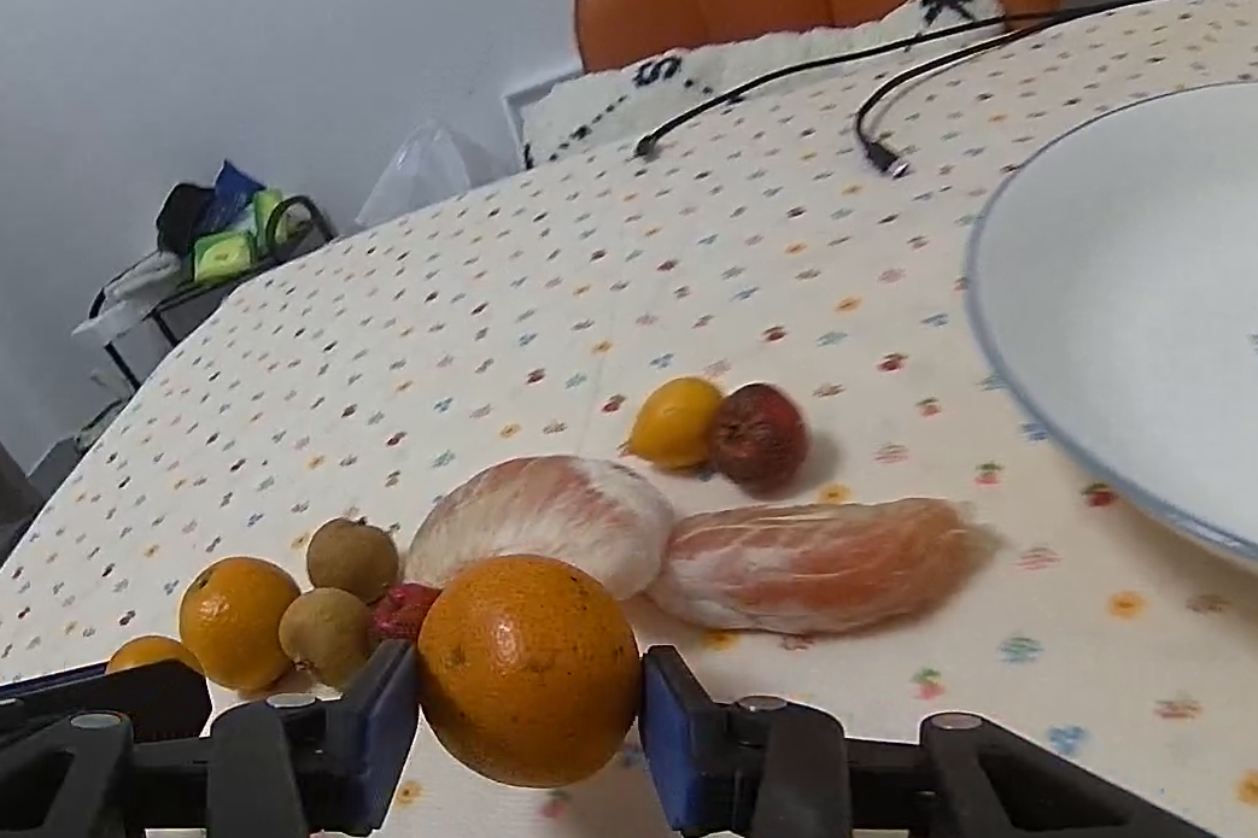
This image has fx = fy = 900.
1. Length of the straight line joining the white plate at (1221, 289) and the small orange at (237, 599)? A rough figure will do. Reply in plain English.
About 29 centimeters.
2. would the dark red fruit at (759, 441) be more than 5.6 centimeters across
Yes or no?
No.
